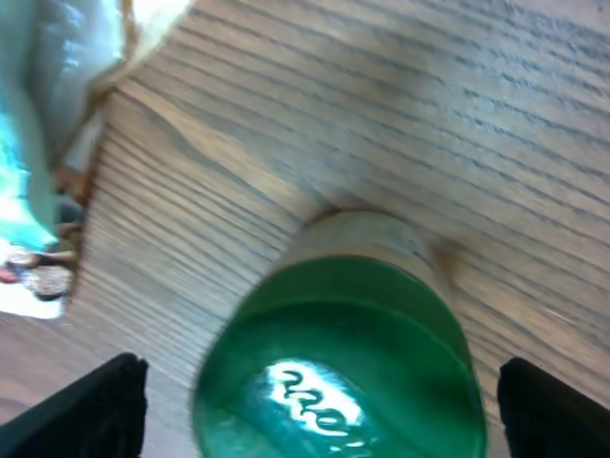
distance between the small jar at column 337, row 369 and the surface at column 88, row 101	13.9 cm
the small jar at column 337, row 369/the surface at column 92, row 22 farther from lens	the surface at column 92, row 22
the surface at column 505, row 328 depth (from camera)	16.0 cm
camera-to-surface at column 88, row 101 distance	15.8 cm
